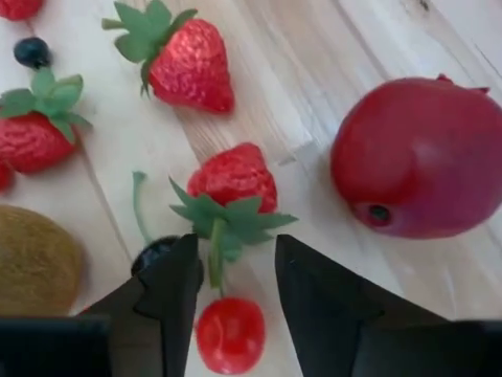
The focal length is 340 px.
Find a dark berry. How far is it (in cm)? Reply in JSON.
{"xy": [31, 52], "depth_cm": 15.2}
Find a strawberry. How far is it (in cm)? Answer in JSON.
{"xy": [178, 46], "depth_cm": 12.0}
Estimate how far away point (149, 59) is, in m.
0.128
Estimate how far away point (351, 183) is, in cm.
9.4
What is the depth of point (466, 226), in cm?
8.8
